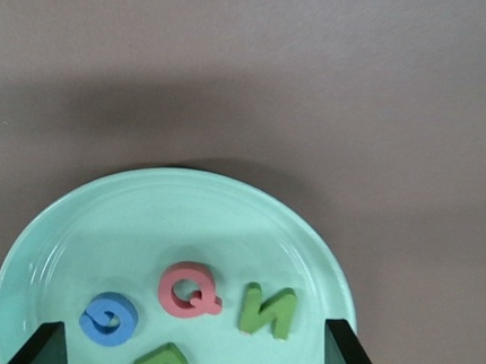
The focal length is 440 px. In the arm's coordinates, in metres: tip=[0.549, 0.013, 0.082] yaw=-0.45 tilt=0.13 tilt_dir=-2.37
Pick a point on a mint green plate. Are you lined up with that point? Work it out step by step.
Mint green plate: at (116, 231)
Where the gripper would land: (209, 239)
Error right in the picture ≈ -0.052 m
Error up in the picture ≈ 0.006 m
Picture right, in the arm's axes = (cos(yaw), sin(yaw)) = (cos(-0.45), sin(-0.45)) = (0.900, -0.435)
Picture up, in the arm's axes = (-sin(yaw), cos(yaw)) = (0.435, 0.900)
Move = error right × picture right + error up × picture up = -0.052 × (0.900, -0.435) + 0.006 × (0.435, 0.900) = (-0.044, 0.028) m
Target = tip + move = (0.549, 0.013) + (-0.044, 0.028) = (0.505, 0.041) m
Distance to move = √((-0.044)² + 0.028²) = 0.052 m
Lined up (within 0.02 m)? 0.052 ≥ 0.02, so no
